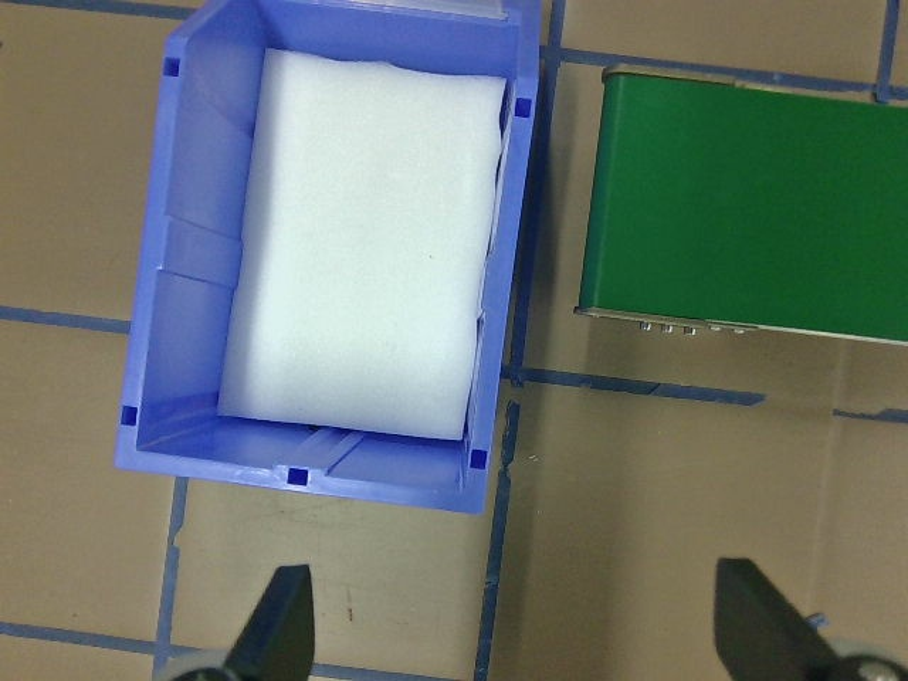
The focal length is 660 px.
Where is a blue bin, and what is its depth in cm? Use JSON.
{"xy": [175, 433], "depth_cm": 39.4}
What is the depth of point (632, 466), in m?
0.484
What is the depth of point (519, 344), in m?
0.486
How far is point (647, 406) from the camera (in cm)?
48.4
